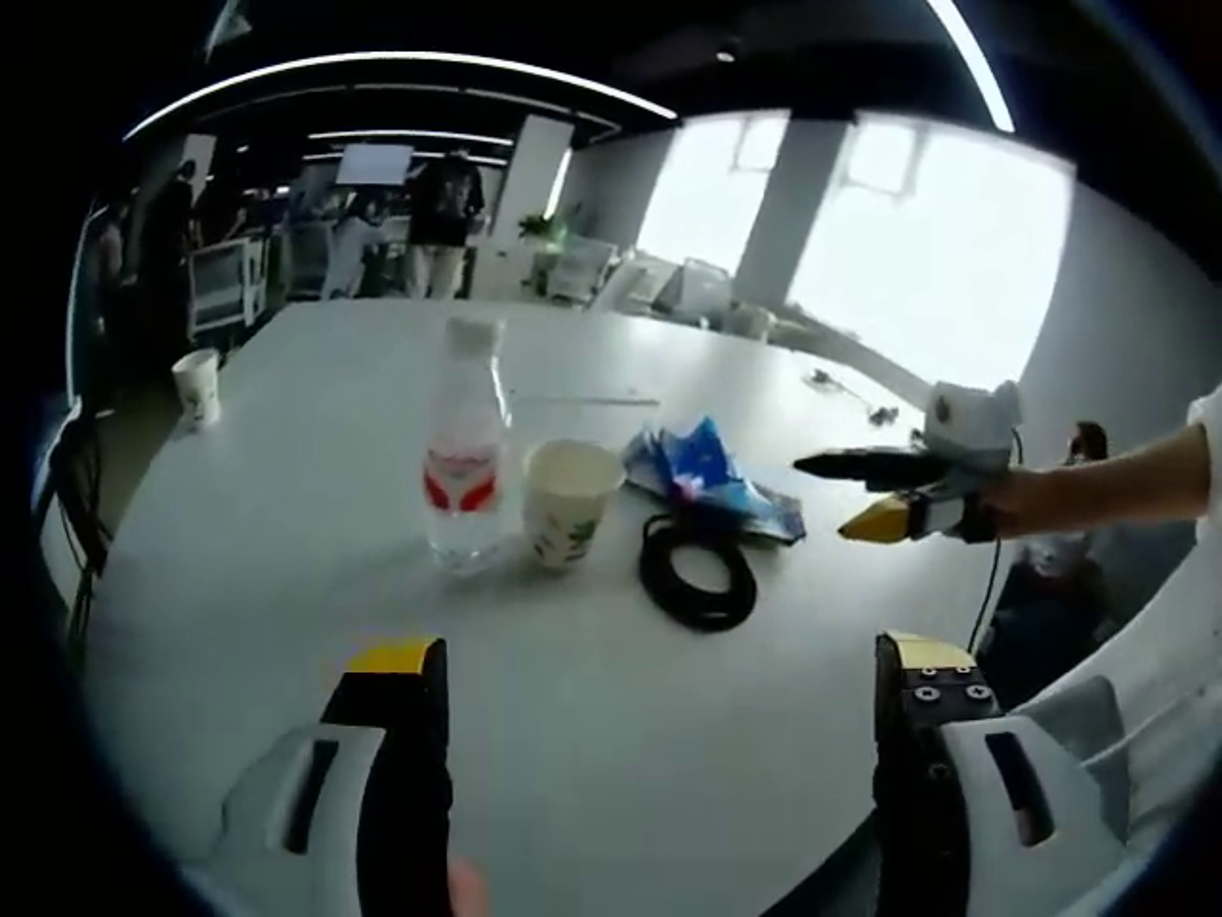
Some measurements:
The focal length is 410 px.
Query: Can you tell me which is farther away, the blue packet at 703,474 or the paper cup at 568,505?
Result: the blue packet
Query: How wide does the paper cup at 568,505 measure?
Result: 56 mm
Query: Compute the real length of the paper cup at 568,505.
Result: 92 mm
